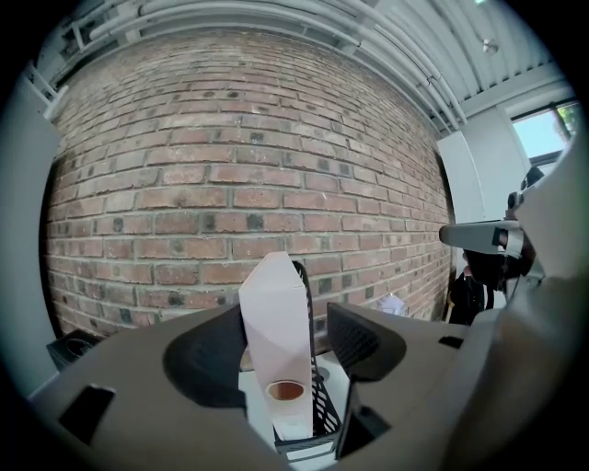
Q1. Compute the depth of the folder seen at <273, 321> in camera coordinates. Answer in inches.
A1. 3.0 in

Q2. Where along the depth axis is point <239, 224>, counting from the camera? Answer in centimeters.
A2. 30.6 cm

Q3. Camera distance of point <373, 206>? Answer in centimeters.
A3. 45.1 cm

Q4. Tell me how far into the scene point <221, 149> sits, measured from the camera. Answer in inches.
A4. 11.7 in

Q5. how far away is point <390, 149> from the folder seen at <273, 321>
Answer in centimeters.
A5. 81.5 cm

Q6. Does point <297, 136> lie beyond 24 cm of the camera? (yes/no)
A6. yes

